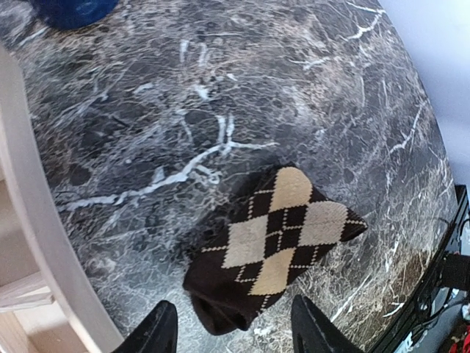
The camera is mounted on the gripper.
> Which piece, left or right, would the dark brown argyle sock at [288, 226] land in if the picture were sliced top to bottom at a point between the navy mug at [61, 14] and the dark brown argyle sock at [288, 226]? Format: JSON
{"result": "right"}
> Which side edge of the image is the navy mug at [61, 14] close to, left or right? Format: JSON
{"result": "left"}
